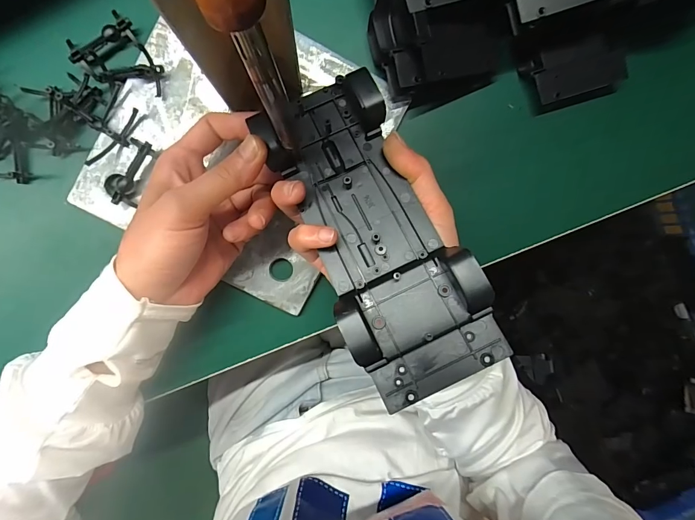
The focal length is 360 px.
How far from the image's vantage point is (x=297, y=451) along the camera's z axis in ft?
1.152

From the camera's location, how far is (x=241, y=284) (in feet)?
0.926

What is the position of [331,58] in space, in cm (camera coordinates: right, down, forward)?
(-1.2, -15.6, 27.3)

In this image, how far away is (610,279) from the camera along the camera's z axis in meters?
0.876

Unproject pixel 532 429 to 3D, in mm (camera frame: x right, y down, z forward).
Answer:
(145, 132, 292)

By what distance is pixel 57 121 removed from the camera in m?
0.257

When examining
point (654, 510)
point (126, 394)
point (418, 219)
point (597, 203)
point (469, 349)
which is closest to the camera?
point (469, 349)

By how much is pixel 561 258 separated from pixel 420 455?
2.323 feet

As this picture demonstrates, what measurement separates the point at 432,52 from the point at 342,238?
0.495ft

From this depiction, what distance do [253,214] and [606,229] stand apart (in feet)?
3.001

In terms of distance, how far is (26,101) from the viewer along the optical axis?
26.7cm

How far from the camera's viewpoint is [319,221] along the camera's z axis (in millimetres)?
218

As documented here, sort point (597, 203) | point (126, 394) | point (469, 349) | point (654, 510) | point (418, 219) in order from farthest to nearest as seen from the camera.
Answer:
point (654, 510) > point (597, 203) > point (126, 394) > point (418, 219) > point (469, 349)

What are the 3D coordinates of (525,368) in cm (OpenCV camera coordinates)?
(37.7, 22.9, 78.5)

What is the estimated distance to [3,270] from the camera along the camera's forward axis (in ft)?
0.913

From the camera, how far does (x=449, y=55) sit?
0.838 feet

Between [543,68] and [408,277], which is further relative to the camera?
[543,68]

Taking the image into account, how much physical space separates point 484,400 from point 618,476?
736mm

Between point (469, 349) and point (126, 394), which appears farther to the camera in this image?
point (126, 394)

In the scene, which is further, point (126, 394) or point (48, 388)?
point (126, 394)

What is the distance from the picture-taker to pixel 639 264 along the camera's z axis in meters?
0.865

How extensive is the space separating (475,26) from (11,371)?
1.259 ft

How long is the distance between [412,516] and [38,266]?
32.9 centimetres
